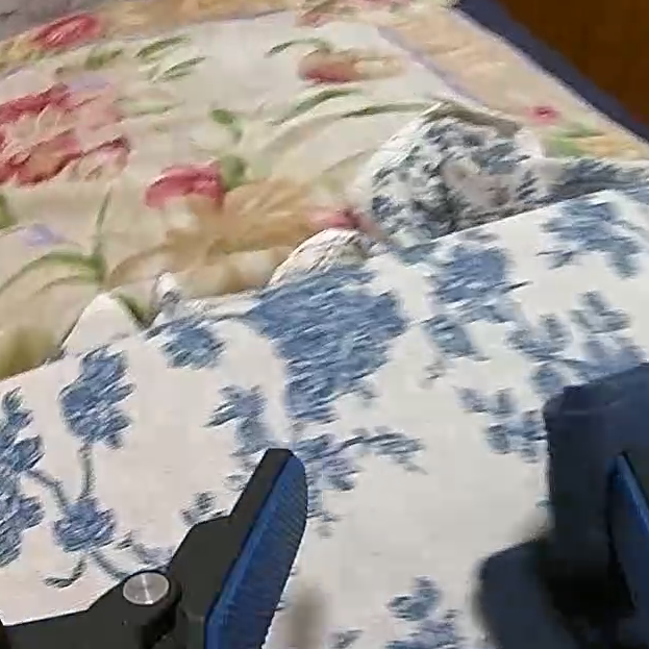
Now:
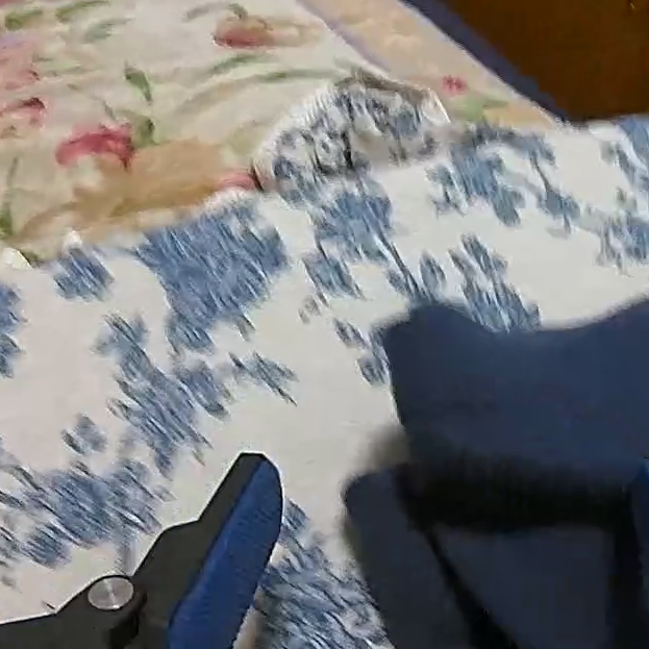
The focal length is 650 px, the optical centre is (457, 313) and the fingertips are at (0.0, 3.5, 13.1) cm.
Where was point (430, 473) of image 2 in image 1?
[577, 559]
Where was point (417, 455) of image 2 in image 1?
[564, 541]
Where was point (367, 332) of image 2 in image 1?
[490, 400]
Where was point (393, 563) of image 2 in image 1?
[529, 638]
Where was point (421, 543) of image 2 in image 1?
[559, 621]
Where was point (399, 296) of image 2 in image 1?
[520, 358]
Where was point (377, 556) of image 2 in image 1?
[513, 632]
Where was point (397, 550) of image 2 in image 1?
[534, 627]
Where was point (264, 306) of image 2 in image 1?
[384, 373]
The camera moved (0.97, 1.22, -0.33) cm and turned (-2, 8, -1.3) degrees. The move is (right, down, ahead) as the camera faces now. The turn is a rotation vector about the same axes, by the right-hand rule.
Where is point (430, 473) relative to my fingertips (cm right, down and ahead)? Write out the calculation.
Match in image 1: (577, 559)
Lens distortion: too large to triangulate
Depth by eye ≈ 13.7 cm
Right of the camera = (x - centre x) · depth / focal length = (430 - 457) · 13.7 / 650 = -0.6 cm
Down from the camera = (y - centre y) · depth / focal length = (473 - 313) · 13.7 / 650 = 3.4 cm
From the fingertips = (right, down, depth) - fingertips = (-0.6, 3.4, 13.7) - (0.0, 3.5, 13.1) = (-0.6, -0.1, 0.6) cm
Between the fingers? maybe
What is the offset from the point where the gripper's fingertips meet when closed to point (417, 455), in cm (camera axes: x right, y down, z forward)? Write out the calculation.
Match in image 1: (564, 541)
Lens distortion: too large to triangulate
Depth by eye ≈ 13.9 cm
Right of the camera = (x - centre x) · depth / focal length = (417 - 457) · 13.9 / 650 = -0.9 cm
Down from the camera = (y - centre y) · depth / focal length = (455 - 313) · 13.9 / 650 = 3.0 cm
From the fingertips = (right, down, depth) - fingertips = (-0.9, 3.0, 13.9) - (0.0, 3.5, 13.1) = (-0.9, -0.5, 0.8) cm
Between the fingers? maybe
